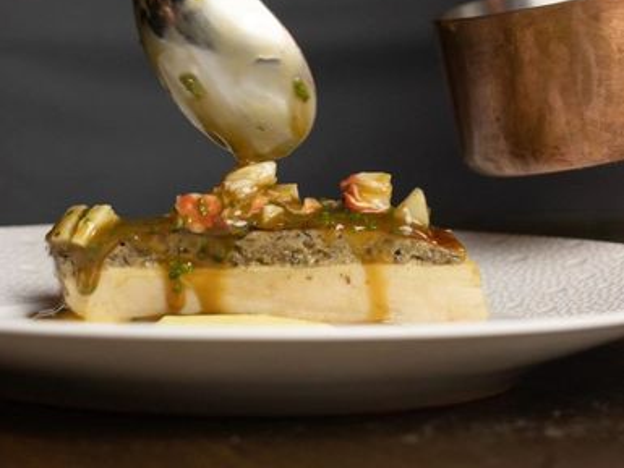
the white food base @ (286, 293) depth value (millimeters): 621
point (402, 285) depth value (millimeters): 624
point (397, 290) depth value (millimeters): 624
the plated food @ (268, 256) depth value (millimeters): 620
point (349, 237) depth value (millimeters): 622
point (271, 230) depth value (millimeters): 622
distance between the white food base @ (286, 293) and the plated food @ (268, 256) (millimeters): 11
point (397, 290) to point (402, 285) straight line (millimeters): 2
